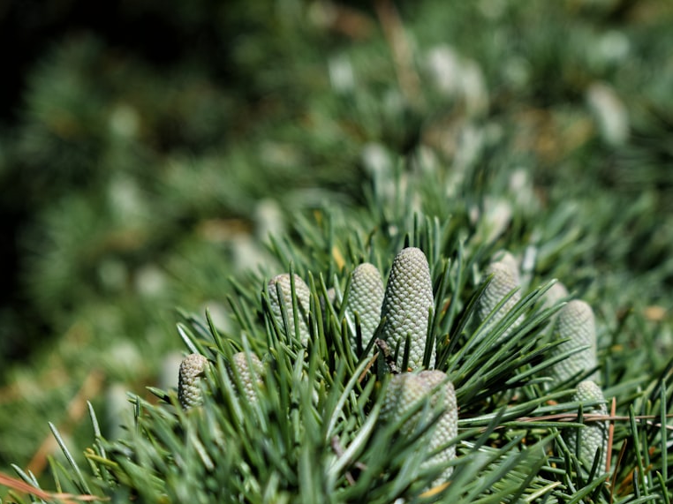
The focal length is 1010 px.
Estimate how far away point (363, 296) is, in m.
0.313
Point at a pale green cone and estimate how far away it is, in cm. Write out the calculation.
Pixel: (408, 307)
Endpoints: (408, 368), (409, 247)
Size in the image = sqrt((409 - 408)^2 + (368 - 247)^2) = 121 px
Real size ≈ 3.6 cm
Distance from the camera = focal length * real size / size in the image = 1010 * 3.6 / 121 = 30.0 cm
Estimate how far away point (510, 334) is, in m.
0.311
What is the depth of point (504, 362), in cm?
30.8
